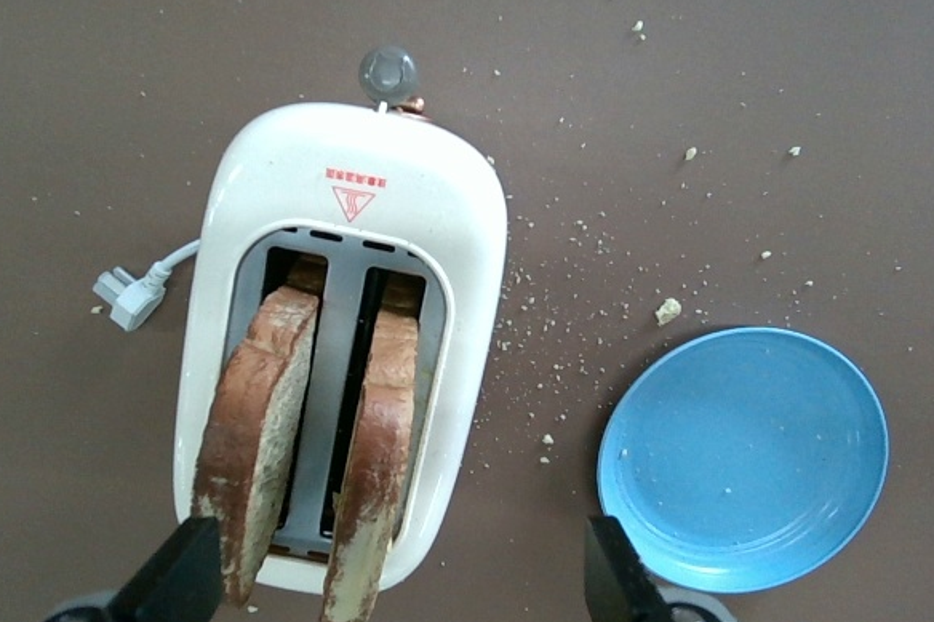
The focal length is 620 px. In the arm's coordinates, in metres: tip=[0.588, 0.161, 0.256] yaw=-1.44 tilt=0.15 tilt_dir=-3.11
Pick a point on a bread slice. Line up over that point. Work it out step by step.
Bread slice: at (379, 446)
Going straight down, the gripper lands at: (413, 461)
Error right in the image ≈ -0.010 m
Error up in the image ≈ 0.006 m
Image right, in the arm's axes = (cos(yaw), sin(yaw)) = (cos(-1.44), sin(-1.44)) = (0.130, -0.991)
Image up, in the arm's axes = (-sin(yaw), cos(yaw)) = (0.991, 0.130)
Move = error right × image right + error up × image up = -0.010 × (0.130, -0.991) + 0.006 × (0.991, 0.130) = (0.005, 0.011) m
Goal = tip + move = (0.588, 0.161) + (0.005, 0.011) = (0.593, 0.172) m
Length of the move = √(0.005² + 0.011²) = 0.012 m
Lined up to begin with (within 0.02 m)? 0.012 < 0.02, so yes
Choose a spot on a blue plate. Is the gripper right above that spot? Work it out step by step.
Blue plate: at (742, 459)
Going straight down, the gripper lands at: (413, 461)
Error right in the image ≈ 0.217 m
Error up in the image ≈ -0.121 m
Image right, in the arm's axes = (cos(yaw), sin(yaw)) = (cos(-1.44), sin(-1.44)) = (0.130, -0.991)
Image up, in the arm's axes = (-sin(yaw), cos(yaw)) = (0.991, 0.130)
Move = error right × image right + error up × image up = 0.217 × (0.130, -0.991) + (-0.121) × (0.991, 0.130) = (-0.092, -0.231) m
Goal = tip + move = (0.588, 0.161) + (-0.092, -0.231) = (0.496, -0.070) m
Length of the move = √((-0.092)² + (-0.231)²) = 0.249 m
Lined up (within 0.02 m)? 0.249 ≥ 0.02, so no
